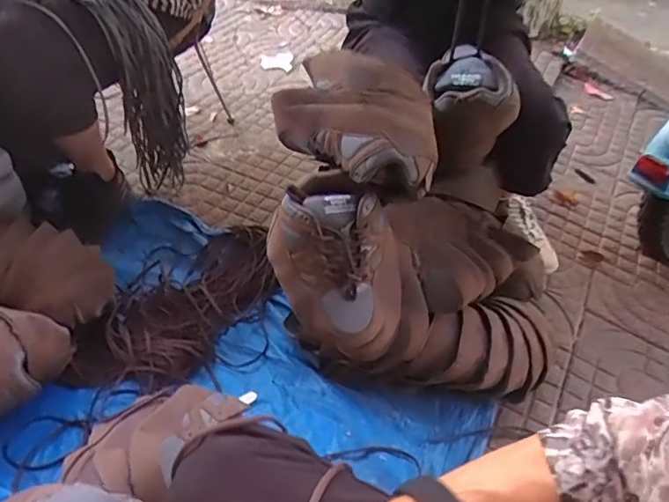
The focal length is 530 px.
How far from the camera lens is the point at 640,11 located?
2.301 meters

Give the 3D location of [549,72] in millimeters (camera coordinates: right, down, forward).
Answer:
(658, -545, 1618)

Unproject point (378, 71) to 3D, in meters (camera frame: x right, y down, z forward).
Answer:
(0.052, -0.215, 0.634)

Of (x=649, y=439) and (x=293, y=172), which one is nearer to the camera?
(x=649, y=439)

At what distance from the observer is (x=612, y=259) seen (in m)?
1.168

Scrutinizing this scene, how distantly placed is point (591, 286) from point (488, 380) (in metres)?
0.446

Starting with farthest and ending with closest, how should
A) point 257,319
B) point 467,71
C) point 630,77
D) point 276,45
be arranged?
point 276,45 > point 630,77 > point 257,319 > point 467,71

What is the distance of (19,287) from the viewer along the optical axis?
85.0 centimetres

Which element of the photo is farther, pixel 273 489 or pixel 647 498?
pixel 273 489

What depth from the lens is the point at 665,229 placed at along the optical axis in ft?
3.557

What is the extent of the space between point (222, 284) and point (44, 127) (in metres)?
0.469

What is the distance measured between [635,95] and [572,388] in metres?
1.121

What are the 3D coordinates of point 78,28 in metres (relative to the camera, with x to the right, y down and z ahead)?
(-0.455, -0.395, 0.942)

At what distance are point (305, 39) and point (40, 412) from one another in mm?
1519

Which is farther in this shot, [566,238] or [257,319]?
[566,238]

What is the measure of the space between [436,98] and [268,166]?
669mm

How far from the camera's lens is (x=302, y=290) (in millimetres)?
666

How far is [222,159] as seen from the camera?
137.7 cm

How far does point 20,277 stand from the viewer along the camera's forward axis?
85.0 centimetres

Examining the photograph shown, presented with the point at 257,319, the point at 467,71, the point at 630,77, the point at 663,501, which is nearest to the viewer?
the point at 663,501

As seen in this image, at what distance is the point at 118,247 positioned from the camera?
4.150 ft

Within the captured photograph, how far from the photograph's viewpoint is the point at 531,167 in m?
0.837

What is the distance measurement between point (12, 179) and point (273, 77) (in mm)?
954
